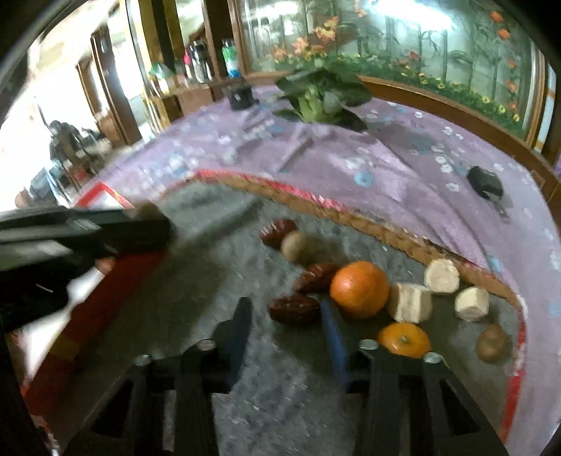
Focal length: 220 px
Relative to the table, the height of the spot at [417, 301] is 2.6 cm.
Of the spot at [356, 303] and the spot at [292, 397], the spot at [356, 303] is higher.
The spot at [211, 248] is 0.0 cm above the table.
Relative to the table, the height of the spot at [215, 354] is 5.1 cm.
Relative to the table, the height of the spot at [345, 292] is 2.5 cm.
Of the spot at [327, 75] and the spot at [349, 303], the spot at [349, 303] is lower.
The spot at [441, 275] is 1.7 cm above the table.
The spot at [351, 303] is 2.4 cm above the table.
